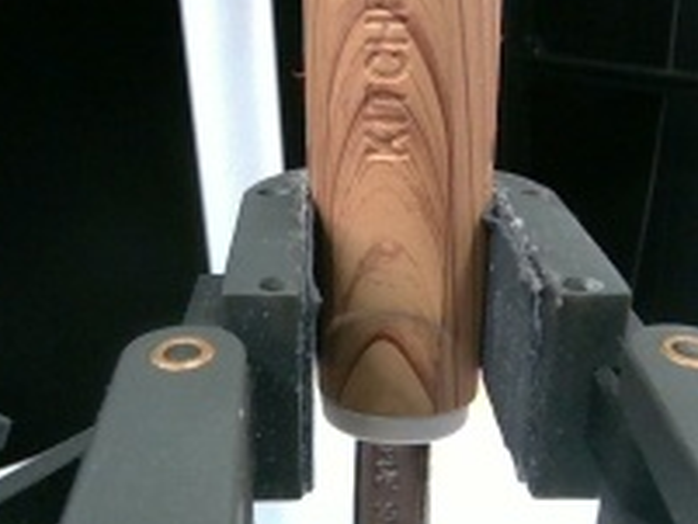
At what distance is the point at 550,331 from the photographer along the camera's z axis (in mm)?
77

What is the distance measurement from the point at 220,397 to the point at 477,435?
0.54 meters

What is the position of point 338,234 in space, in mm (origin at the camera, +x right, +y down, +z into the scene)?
(-1, -4, 93)

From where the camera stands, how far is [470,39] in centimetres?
8.7

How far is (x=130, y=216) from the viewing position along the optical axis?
1.26 m

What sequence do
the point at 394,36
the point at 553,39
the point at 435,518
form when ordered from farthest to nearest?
the point at 553,39 > the point at 435,518 > the point at 394,36

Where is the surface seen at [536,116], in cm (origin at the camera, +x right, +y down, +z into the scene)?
(38.4, -30.0, 153.1)

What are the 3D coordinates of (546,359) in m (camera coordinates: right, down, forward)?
(0.020, 0.010, 0.078)

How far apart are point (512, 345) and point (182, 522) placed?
0.05m

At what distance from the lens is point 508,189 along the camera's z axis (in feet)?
0.33

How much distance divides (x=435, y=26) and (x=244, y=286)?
0.04 meters

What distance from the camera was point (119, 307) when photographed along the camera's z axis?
4.264 ft

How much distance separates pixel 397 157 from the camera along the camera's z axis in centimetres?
8.9

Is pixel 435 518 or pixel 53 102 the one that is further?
pixel 53 102

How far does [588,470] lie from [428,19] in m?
0.05

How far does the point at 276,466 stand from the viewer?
0.08 m

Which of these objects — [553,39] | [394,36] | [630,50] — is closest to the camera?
[394,36]

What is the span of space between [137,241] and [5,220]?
8.40 inches

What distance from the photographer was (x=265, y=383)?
0.08m

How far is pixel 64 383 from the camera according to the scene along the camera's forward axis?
1282 millimetres

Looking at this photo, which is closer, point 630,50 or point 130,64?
point 130,64

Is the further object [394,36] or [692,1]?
[692,1]
